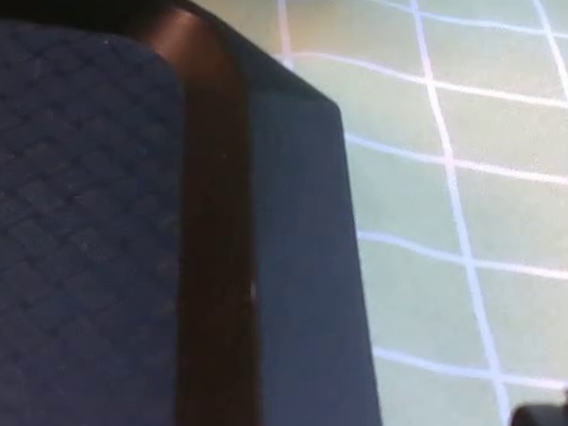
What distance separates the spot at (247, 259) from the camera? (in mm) 268 mm or so.
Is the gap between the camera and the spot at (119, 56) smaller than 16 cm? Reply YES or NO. NO
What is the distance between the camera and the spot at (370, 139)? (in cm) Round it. 34 cm from the camera.
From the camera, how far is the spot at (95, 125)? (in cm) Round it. Somewhere near 32 cm.
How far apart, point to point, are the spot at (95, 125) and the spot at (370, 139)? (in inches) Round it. About 3 in apart.
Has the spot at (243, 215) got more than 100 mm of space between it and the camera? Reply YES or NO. YES
